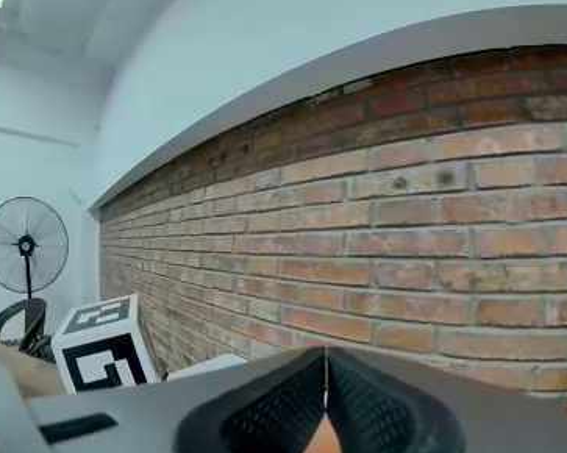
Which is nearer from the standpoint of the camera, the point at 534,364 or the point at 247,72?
the point at 534,364

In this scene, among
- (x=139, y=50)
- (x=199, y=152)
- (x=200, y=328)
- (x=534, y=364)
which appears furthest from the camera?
(x=139, y=50)

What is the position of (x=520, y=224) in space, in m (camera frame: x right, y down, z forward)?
(0.363, -0.002, 0.253)

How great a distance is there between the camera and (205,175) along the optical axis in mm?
831

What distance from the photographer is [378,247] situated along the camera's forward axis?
0.41 m

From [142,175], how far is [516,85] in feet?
4.81

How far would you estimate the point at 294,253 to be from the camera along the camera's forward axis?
544 millimetres

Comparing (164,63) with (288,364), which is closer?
(288,364)

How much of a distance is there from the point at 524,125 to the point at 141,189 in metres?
1.63

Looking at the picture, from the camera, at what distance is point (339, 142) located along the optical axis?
1.583 feet

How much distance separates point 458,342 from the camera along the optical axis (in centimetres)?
30.3

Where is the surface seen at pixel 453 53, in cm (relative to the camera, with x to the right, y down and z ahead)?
(28.3, -30.8, 28.6)

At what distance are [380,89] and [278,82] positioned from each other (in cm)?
21.3

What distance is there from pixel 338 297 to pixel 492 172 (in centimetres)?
37.3

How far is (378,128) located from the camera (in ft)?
1.39

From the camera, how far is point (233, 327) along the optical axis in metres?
0.68

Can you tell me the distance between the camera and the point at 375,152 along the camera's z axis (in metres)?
0.43

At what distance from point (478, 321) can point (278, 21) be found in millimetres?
720

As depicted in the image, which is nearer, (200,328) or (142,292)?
(200,328)

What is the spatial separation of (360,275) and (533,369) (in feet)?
1.17

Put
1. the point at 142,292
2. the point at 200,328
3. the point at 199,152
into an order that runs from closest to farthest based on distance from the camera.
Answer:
1. the point at 200,328
2. the point at 199,152
3. the point at 142,292

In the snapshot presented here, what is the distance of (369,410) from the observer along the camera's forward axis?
7.2cm

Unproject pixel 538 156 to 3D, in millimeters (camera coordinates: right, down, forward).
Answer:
(396, -113, 233)
